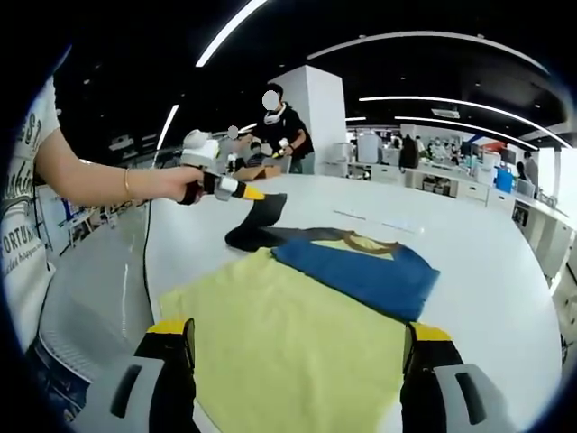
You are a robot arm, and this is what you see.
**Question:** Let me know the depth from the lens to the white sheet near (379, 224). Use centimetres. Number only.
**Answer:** 51

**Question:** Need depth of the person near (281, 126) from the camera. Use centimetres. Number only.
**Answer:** 145

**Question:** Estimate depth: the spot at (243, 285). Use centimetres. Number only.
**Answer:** 31

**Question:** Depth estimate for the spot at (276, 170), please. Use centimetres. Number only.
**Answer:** 148

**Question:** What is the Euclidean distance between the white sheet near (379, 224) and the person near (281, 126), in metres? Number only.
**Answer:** 1.34

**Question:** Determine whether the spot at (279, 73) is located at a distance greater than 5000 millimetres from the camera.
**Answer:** No.

